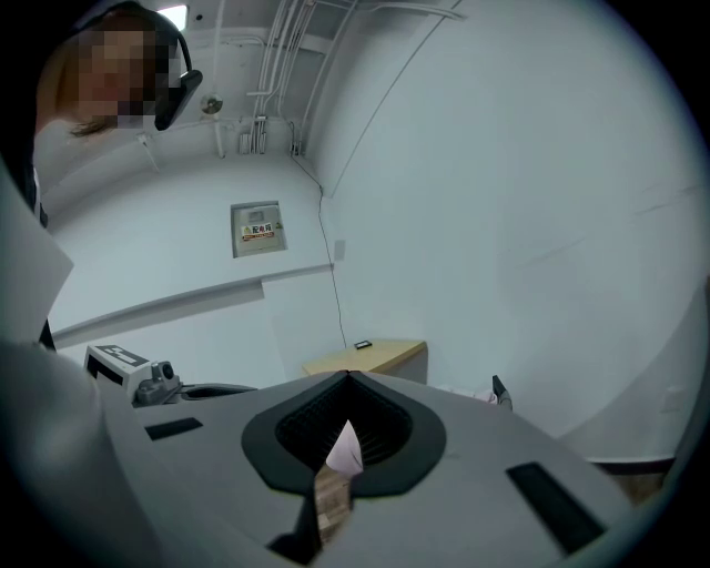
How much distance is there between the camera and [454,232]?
2.041 feet

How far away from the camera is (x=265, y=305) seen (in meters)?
1.23

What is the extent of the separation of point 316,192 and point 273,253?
763 mm

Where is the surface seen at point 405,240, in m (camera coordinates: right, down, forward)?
(0.281, -0.242, 0.862)

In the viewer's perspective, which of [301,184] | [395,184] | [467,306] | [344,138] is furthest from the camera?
[301,184]

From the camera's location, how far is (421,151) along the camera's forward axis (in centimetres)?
62.2

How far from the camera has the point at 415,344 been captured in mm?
871

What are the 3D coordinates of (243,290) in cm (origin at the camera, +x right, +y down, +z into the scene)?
(-86.4, 3.9, 118.8)

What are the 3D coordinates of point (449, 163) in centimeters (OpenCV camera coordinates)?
(39.3, -49.5, 53.9)

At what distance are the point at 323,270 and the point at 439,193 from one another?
106.3cm

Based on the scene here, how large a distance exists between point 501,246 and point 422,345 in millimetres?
631

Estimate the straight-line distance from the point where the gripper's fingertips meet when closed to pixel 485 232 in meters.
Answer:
0.69

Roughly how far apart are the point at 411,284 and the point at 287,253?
3.199 feet

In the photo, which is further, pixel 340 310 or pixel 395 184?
pixel 340 310

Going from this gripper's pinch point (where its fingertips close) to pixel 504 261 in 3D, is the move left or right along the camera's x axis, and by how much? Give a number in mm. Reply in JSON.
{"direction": "right", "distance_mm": 544}

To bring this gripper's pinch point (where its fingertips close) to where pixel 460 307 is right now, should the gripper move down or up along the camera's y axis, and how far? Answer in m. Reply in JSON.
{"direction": "down", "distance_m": 0.049}

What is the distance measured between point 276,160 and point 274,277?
1264mm

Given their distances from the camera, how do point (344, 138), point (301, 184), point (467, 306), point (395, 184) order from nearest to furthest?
point (467, 306)
point (395, 184)
point (344, 138)
point (301, 184)

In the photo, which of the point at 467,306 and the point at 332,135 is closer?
the point at 467,306

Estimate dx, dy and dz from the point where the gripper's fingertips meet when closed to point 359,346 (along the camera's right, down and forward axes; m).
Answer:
(0.054, 0.367, 0.999)

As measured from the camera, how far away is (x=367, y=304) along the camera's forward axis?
1.26 m

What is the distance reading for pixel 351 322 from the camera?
1428 mm

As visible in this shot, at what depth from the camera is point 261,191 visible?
4.283 feet

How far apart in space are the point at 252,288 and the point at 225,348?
0.51m

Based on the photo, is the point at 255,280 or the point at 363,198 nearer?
the point at 363,198

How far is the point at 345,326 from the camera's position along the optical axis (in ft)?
4.64

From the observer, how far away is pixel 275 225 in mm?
1326
